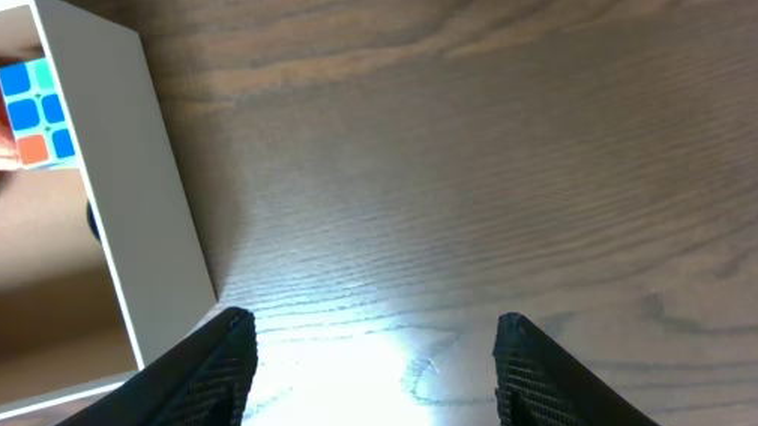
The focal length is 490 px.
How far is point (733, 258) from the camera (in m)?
0.318
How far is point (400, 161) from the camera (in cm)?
31.6
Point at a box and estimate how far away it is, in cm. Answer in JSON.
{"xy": [78, 306], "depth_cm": 32.1}
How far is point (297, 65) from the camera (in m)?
0.313
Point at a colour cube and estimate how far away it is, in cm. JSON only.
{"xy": [32, 98], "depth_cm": 25.7}
